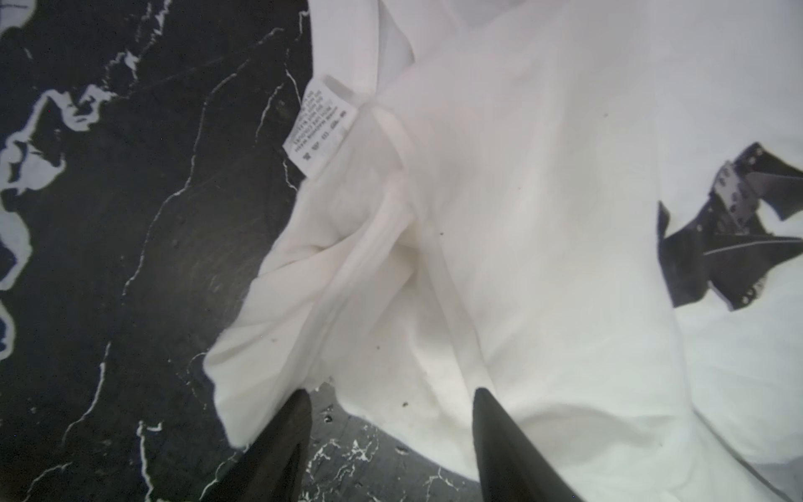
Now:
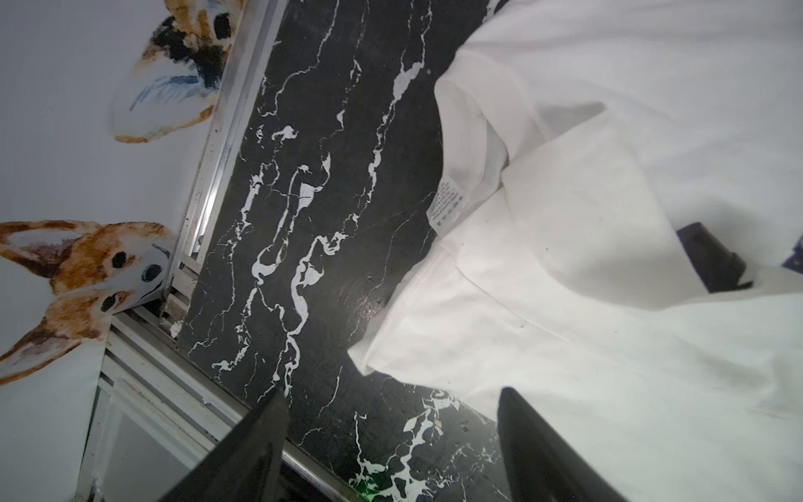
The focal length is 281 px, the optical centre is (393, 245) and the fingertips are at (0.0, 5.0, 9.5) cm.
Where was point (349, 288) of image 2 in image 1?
[119, 198]
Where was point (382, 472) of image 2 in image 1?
out of view
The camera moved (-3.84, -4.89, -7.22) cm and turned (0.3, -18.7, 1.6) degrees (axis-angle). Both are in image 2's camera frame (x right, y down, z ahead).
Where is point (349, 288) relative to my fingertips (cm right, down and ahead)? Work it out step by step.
Same point in image 1: (119, 198)
Lens distortion: small
Without the rotation = (119, 198) rotated by (-0.3, 18.7, -1.6) degrees = (258, 214)
Disparity in x = 258 − 349 = -91 px
Pixels from centre = 258 − 393 = -135 px
Depth = (focal length × move right − pixels from centre × move ahead) / disparity = (281 × (-3.84) − (-135) × (-7.22)) / (-91) = (-1079.04 − 974.7) / (-91) = -2053.74 / (-91) = 22.6 cm
Right of the camera ≈ -3.5 cm
Down from the camera ≈ 3.3 cm
Offset = (right, down, depth) − fingertips = (-3.5, 3.3, 22.6) − (0.0, 5.0, 9.5) = (-3.5, -1.7, 13.1) cm
Is that point where the fingertips would close? no
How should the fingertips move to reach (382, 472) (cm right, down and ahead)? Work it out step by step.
Same point in image 1: out of view, so can't triangulate
Depth ≈ 24.0 cm
Right of the camera ≈ -0.9 cm
Down from the camera ≈ 18.2 cm
Offset = (right, down, depth) − fingertips = (-0.9, 18.2, 24.0) − (0.0, 5.0, 9.5) = (-0.9, 13.2, 14.5) cm
Is that point where the fingertips would close? no
